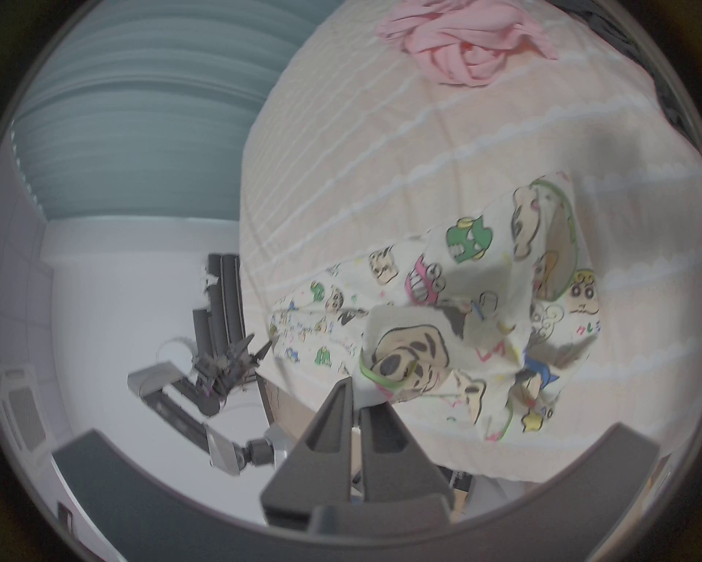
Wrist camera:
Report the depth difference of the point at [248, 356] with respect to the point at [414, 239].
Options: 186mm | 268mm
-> 268mm
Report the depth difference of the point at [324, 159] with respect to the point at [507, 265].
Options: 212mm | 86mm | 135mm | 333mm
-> 212mm
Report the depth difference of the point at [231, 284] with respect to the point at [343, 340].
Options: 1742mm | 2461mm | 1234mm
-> 1742mm
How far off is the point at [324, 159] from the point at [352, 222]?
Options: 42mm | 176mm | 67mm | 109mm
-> 176mm
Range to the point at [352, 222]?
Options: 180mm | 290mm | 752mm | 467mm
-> 290mm
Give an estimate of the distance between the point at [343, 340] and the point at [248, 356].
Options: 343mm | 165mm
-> 343mm
